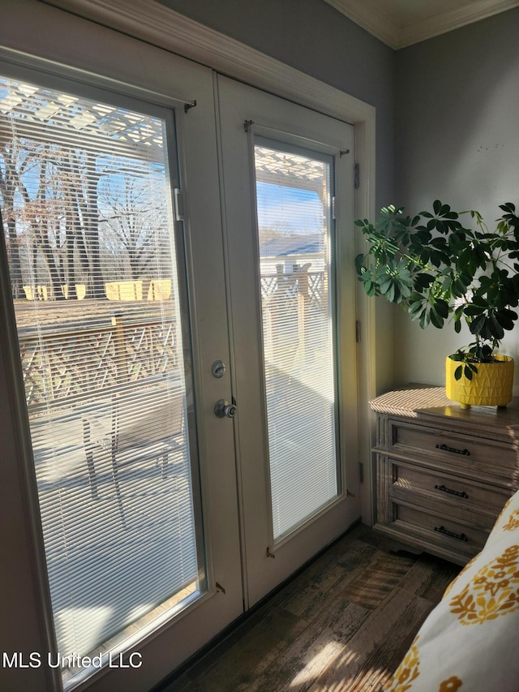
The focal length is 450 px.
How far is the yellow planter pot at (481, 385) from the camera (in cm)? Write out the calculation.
Opposite edges: (445, 380), (513, 380)
Physical size ≈ 28.6 cm
Apparent size = 513 - 445 = 68 px
Distance = focal length × physical size / apparent size = 450 × 28.6 / 68 = 189.3 cm
